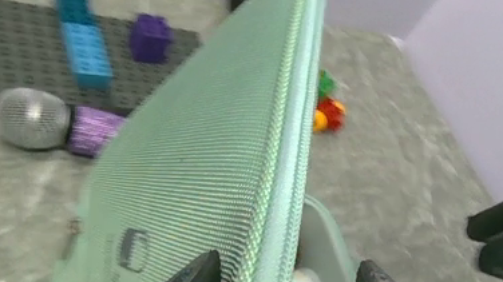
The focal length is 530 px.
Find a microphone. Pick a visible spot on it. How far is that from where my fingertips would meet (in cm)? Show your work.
Where the fingertips would meet: at (290, 268), depth ≈ 14.9 cm
Microphone: at (32, 119), depth ≈ 41.9 cm
Forward = object depth − fingertip depth = 41.9 − 14.9 = 27.0 cm
Right of the fingertips ≈ -21.8 cm
Down from the fingertips ≈ -8.8 cm
Straight-line distance = √(forward² + right² + down²) = √(27.0² + (-21.8)² + (-8.8)²) = 35.8 cm
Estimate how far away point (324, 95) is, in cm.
67.2
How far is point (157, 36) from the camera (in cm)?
53.1
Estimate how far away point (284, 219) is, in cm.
13.4
